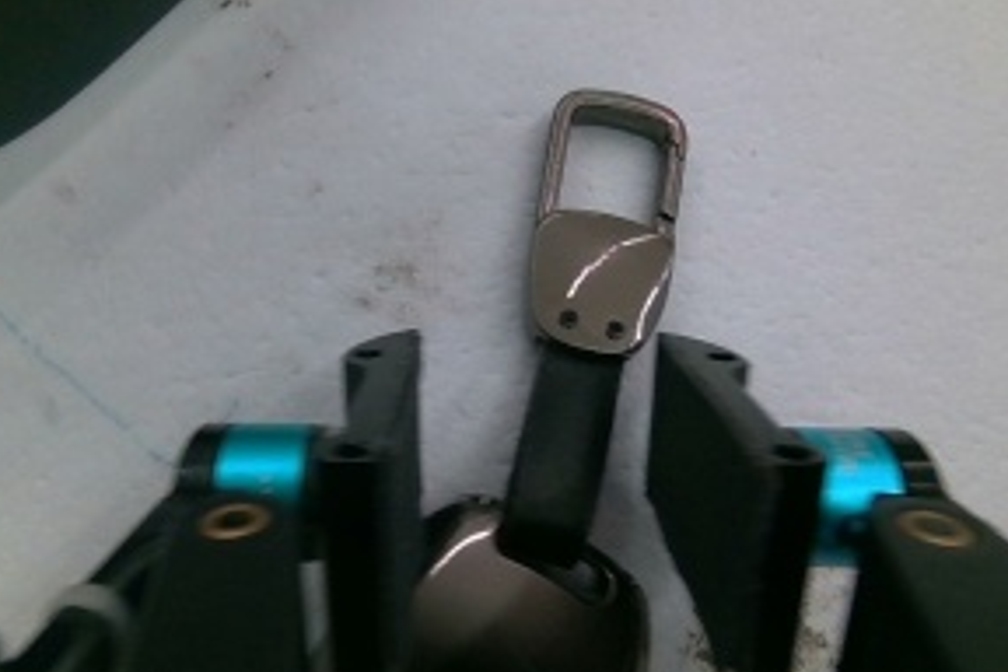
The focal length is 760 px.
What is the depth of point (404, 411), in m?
0.08
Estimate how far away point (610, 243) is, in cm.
11.1
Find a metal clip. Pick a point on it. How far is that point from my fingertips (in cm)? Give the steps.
Where the fingertips would meet: at (530, 410), depth ≈ 11.4 cm
Metal clip: at (603, 253), depth ≈ 11.0 cm
Forward = object depth - fingertip depth = 11.0 - 11.4 = -0.4 cm
Right of the fingertips ≈ 1.0 cm
Down from the fingertips ≈ -2.3 cm
Total distance = √(forward² + right² + down²) = √((-0.4)² + 1.0² + (-2.3)²) = 2.5 cm
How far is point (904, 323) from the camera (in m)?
0.12
